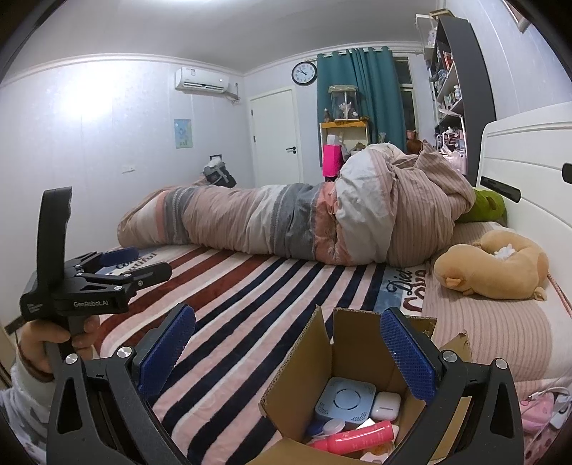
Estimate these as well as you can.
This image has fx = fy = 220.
camera depth of the white case at pixel column 385, row 406 (centimetres):
23.7
range to the open cardboard box at pixel column 354, row 361 (centimetres):
27.5
the round white lid at pixel column 331, row 427 distance from viewpoint (centimetres):
20.7
range to the surface at column 240, row 330 (centimetres):
46.7
